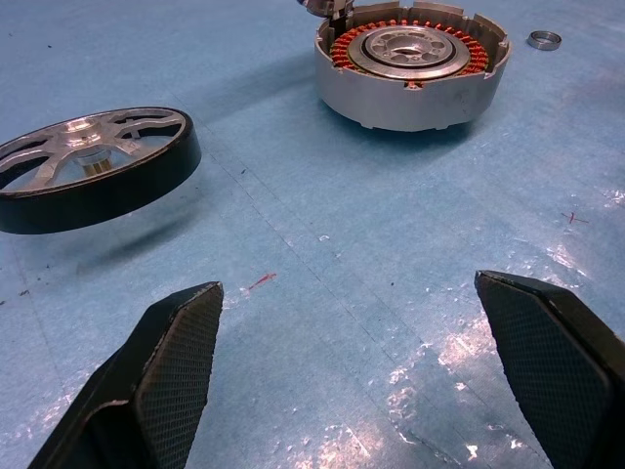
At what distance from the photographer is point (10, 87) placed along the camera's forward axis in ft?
0.825

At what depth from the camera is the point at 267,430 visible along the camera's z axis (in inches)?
4.57

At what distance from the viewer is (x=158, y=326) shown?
0.242 feet

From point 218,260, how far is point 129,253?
0.037 m

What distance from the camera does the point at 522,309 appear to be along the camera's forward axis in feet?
0.267

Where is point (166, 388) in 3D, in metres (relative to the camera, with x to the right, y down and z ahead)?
(-0.027, 0.027, 0.069)

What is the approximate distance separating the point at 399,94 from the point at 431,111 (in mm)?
18

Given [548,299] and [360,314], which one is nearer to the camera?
[548,299]

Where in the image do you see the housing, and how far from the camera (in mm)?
(411, 61), 192 mm

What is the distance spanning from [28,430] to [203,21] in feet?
0.969

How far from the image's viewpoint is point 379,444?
0.372ft

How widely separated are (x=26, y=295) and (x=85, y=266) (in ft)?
0.076

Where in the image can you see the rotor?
[94,166]

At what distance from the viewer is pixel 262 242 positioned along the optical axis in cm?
15.9

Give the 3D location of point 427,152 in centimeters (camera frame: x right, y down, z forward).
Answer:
(5.8, -4.3, 19.4)

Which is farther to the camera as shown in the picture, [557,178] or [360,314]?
[557,178]

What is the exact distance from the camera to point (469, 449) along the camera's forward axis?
11.2 cm

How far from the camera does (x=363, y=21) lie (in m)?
0.222
